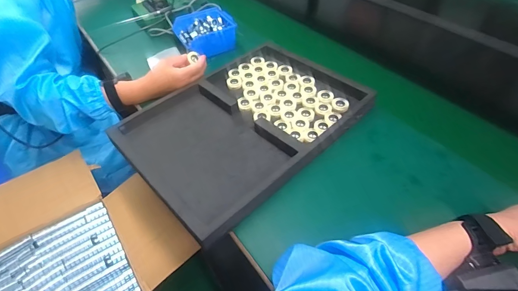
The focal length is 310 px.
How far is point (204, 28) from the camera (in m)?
0.746
